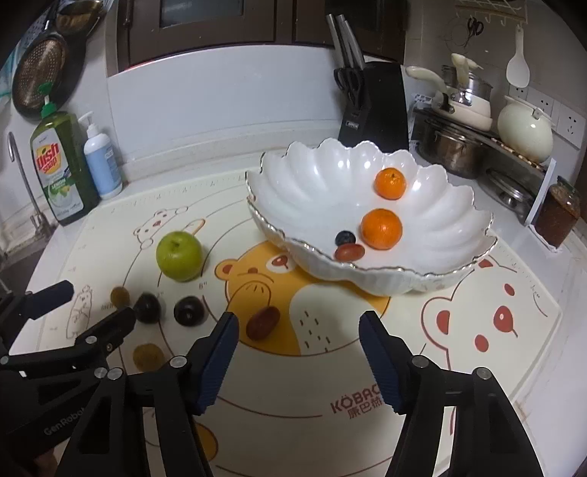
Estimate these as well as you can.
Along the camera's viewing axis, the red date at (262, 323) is 0.170 m out.
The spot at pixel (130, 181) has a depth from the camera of 0.417 m.
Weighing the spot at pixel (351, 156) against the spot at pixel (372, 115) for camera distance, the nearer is the spot at pixel (351, 156).
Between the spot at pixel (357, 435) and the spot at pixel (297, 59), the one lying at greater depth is the spot at pixel (297, 59).
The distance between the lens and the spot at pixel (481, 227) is 0.201 m.
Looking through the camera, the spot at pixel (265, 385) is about 0.144 m away.
